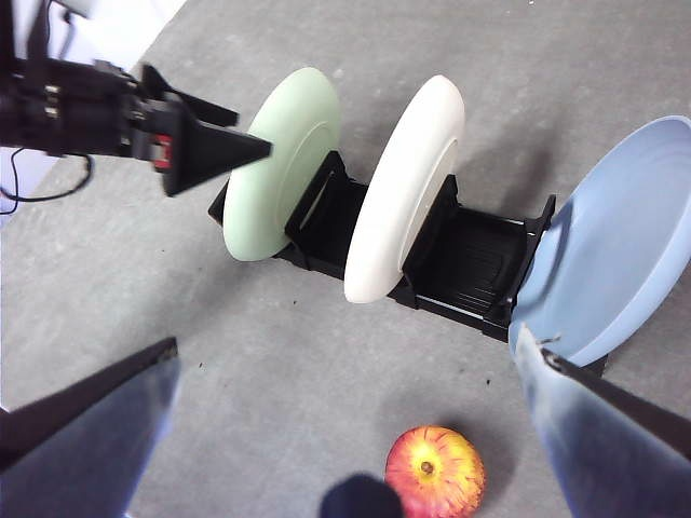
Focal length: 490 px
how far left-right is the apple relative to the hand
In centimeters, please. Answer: right 5.8
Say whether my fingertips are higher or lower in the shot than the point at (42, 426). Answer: higher
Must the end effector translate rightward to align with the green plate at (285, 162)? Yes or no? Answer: no
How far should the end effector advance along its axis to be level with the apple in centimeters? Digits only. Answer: 15.0
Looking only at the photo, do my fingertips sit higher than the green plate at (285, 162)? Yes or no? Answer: no
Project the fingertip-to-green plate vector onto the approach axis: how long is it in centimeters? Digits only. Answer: 30.4
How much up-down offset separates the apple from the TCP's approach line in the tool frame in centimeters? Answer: down 19.3
